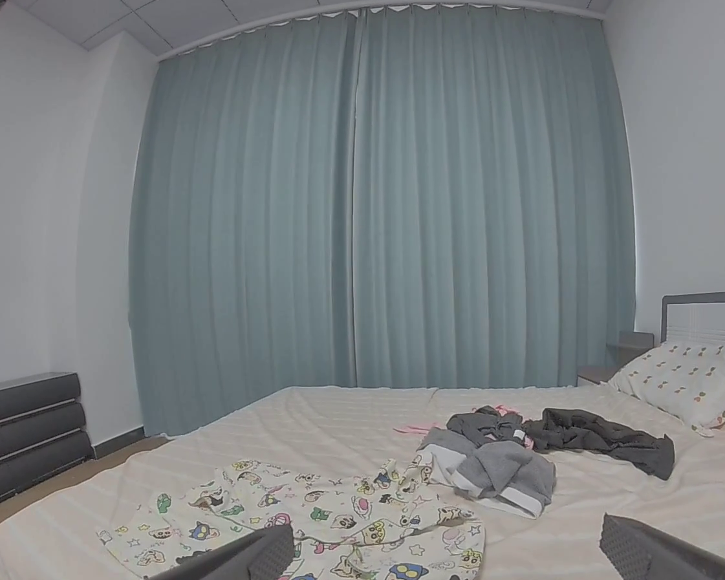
Is point (323, 232) less than 0.92 meters from the camera? True or false?

False

What's the camera's distance to point (506, 504) (m)?

Roughly 0.48 meters

Estimate the camera's range to point (285, 176). I need it in m.

Roughly 2.09 meters

Point (566, 504) and point (203, 267): which of them is farther from the lens?

Point (203, 267)

Please tell me the depth of point (253, 121) as seen from the camera. I need it in m.

Roughly 2.17 meters

Say the depth of point (428, 445). I need it in m.

Roughly 0.70 meters

